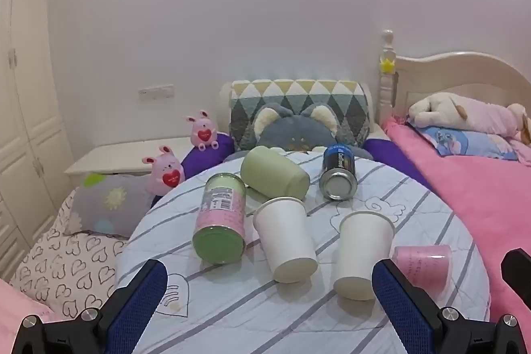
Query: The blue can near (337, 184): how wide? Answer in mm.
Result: Around 54 mm, I'd say.
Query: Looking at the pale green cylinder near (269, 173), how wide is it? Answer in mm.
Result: 72 mm wide.
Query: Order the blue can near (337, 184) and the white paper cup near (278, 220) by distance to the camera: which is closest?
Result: The white paper cup is closest.
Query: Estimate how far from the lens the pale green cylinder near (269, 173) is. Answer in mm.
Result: The pale green cylinder near (269, 173) sits about 402 mm away.
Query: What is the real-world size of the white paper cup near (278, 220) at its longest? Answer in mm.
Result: Probably 105 mm.
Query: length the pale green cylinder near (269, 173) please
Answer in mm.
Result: My estimate is 120 mm.
